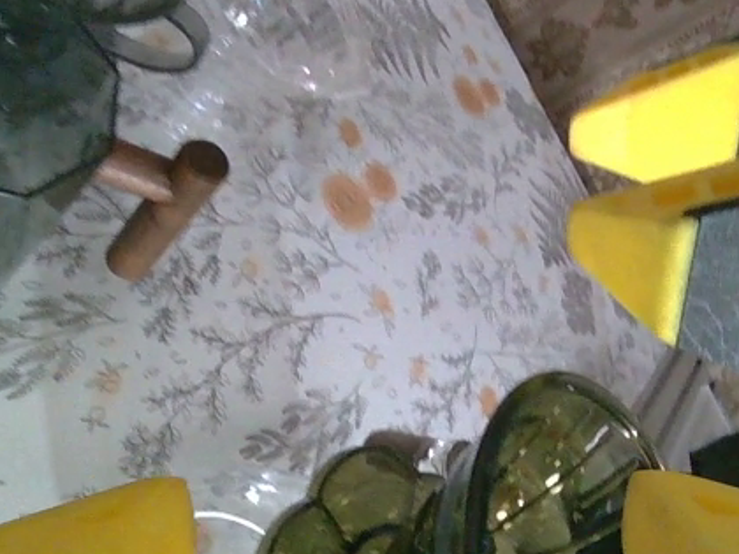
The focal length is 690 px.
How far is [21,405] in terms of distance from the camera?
26.2 cm

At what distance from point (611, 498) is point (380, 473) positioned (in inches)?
2.71

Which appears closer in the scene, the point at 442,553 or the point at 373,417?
the point at 442,553

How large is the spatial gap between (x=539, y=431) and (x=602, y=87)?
24.13 inches

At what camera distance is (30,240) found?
0.23m

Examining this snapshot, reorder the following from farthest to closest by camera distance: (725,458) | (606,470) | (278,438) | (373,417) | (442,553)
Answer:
(725,458) → (373,417) → (278,438) → (606,470) → (442,553)

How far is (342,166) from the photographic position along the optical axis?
440 millimetres

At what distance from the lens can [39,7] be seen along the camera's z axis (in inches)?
8.82

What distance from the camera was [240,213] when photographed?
36.8 centimetres

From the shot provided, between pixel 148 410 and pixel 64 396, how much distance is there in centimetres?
3.5

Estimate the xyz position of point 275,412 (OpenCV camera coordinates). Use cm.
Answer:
(-4.6, 6.6, 33.9)

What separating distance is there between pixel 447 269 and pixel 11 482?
30.2 centimetres

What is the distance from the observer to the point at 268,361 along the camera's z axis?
1.137 feet

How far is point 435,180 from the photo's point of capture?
19.98 inches

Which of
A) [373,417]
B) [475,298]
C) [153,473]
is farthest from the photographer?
[475,298]

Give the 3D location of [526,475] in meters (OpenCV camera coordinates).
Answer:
(0.046, 0.058, 0.199)

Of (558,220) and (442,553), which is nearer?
(442,553)

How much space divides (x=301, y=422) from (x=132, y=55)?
0.620 feet

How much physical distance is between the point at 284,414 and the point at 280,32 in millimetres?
202

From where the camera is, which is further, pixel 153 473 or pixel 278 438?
pixel 278 438

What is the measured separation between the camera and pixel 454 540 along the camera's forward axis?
0.454ft

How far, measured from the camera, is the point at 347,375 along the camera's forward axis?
380mm

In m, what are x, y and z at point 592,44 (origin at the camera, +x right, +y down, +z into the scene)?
(0.235, -0.245, 0.703)
